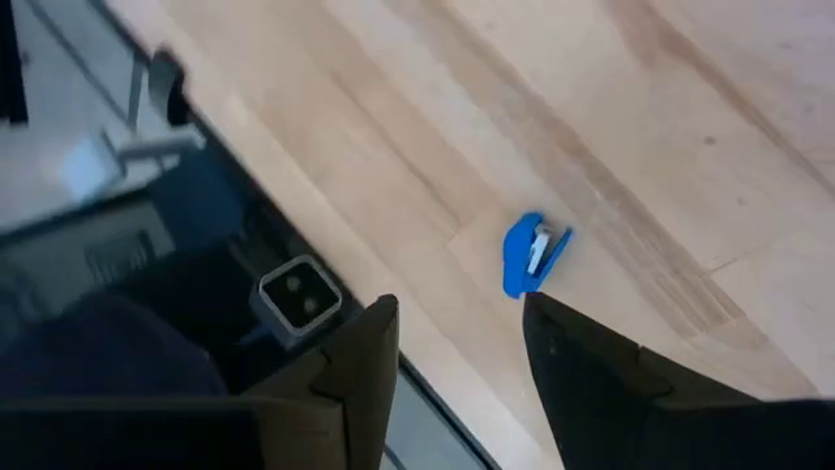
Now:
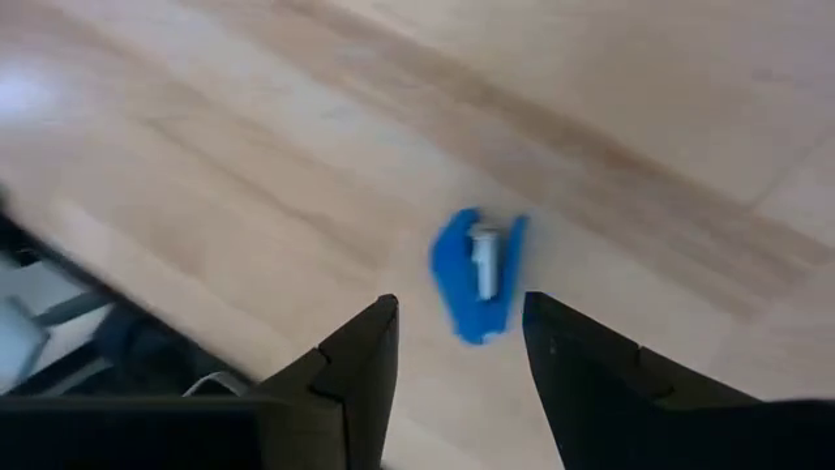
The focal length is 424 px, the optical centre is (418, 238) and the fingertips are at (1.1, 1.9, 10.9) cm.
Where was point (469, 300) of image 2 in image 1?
[519, 271]
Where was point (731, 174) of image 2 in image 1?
[703, 250]
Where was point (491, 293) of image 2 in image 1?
[534, 270]
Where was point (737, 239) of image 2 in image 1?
[693, 288]
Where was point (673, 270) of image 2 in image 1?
[650, 294]
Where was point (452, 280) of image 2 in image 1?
[513, 254]
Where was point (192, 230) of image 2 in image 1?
[330, 153]
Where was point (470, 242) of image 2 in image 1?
[535, 234]
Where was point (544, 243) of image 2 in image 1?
[578, 250]
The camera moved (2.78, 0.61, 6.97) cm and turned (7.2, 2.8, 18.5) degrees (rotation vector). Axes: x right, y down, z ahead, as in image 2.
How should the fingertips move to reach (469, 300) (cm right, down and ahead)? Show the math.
In image 1: (519, 271)
Lens distortion: small
Without the rotation = (519, 271) rotated by (-7.2, -2.8, -18.5) degrees = (513, 293)
Disparity in x = 513 − 469 = 44 px
Pixels from centre = 513 − 418 = 95 px
Depth = (focal length × move right − pixels from centre × move ahead) / disparity = (424 × 2.78 − 95 × 6.97) / 44 = (1178.72 − 662.15) / 44 = 516.57 / 44 = 11.7 cm
Right of the camera = (x − centre x) × depth / focal length = (469 − 418) × 11.7 / 424 = 1.4 cm
Down from the camera = (y − centre y) × depth / focal length = (300 − 238) × 11.7 / 424 = 1.7 cm
From the fingertips = (right, down, depth) − fingertips = (1.4, 1.7, 11.7) − (1.1, 1.9, 10.9) = (0.3, -0.2, 0.8) cm
If I closed now, would that point be between the fingertips? maybe
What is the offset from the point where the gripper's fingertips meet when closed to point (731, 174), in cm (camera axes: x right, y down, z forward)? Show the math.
In image 1: (703, 250)
Lens distortion: small
Without the rotation = (703, 250) rotated by (-7.2, -2.8, -18.5) degrees = (672, 216)
Disparity in x = 672 − 731 = -59 px
Pixels from centre = 672 − 418 = 254 px
Depth = (focal length × move right − pixels from centre × move ahead) / disparity = (424 × 2.78 − 254 × 6.97) / (-59) = (1178.72 − 1770.38) / (-59) = -591.66 / (-59) = 10.0 cm
Right of the camera = (x − centre x) × depth / focal length = (731 − 418) × 10.0 / 424 = 7.4 cm
Down from the camera = (y − centre y) × depth / focal length = (174 − 238) × 10.0 / 424 = -1.5 cm
From the fingertips = (right, down, depth) − fingertips = (7.4, -1.5, 10.0) − (1.1, 1.9, 10.9) = (6.3, -3.4, -0.9) cm
If I closed now, would that point be between the fingertips? no
